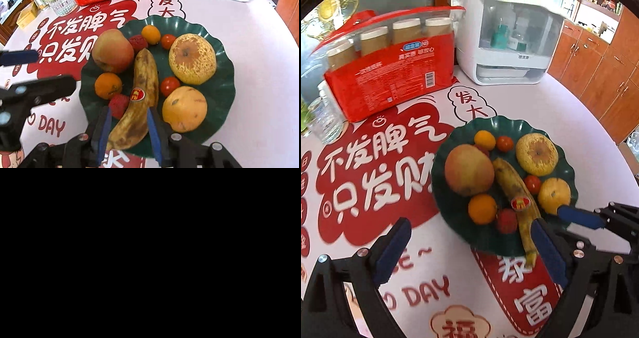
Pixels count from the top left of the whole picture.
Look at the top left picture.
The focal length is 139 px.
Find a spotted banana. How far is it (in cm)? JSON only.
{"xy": [142, 90], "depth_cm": 16.9}
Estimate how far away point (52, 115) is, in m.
0.23
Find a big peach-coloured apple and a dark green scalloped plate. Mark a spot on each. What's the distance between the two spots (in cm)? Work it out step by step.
Big peach-coloured apple: at (112, 53), depth ≈ 18.8 cm
Dark green scalloped plate: at (219, 90), depth ≈ 16.0 cm
Gap across the image ≈ 15.5 cm
Depth gap = 18.8 - 16.0 = 2.8 cm
Total distance = √(gap across the image² + depth gap²) = √(15.5² + 2.8²) = 15.8 cm
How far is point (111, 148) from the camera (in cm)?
14.0
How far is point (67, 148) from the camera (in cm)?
6.7
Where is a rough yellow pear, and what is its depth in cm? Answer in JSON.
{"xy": [193, 58], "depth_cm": 15.6}
